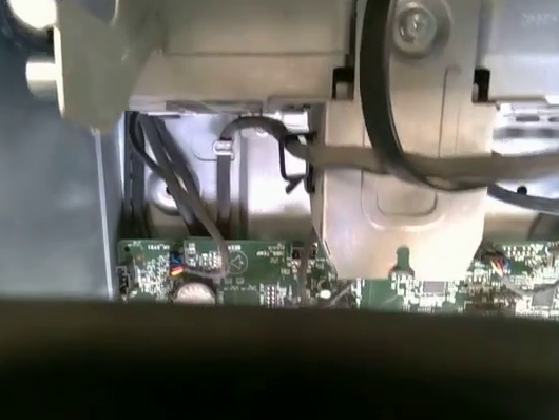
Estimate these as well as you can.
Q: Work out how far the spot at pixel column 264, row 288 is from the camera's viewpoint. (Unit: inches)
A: 8 in
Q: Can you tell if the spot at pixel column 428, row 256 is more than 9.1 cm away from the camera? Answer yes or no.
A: Yes
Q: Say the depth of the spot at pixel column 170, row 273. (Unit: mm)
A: 209 mm
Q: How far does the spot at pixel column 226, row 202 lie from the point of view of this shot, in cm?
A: 22 cm
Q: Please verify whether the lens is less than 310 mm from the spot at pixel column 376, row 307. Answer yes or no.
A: Yes
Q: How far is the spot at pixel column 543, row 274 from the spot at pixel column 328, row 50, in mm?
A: 176 mm
